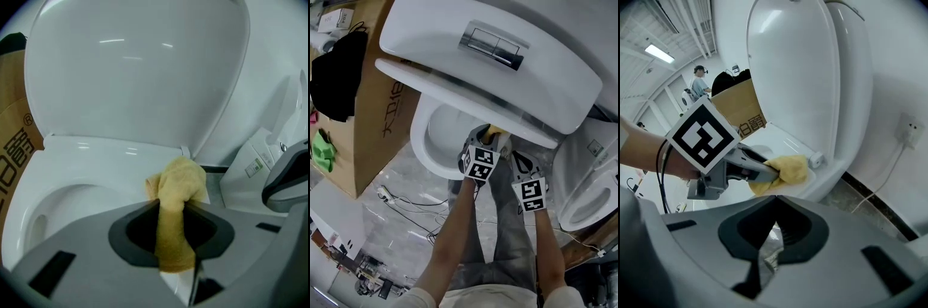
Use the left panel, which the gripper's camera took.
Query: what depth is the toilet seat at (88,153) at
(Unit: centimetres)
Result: Roughly 14 centimetres.
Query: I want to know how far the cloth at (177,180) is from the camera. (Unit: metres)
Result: Approximately 0.10 metres.
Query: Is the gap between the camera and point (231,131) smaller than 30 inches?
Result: Yes
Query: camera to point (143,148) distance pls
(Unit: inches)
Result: Roughly 6 inches from the viewpoint.
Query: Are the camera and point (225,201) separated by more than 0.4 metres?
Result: Yes
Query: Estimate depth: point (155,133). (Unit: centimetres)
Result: 15 centimetres from the camera.
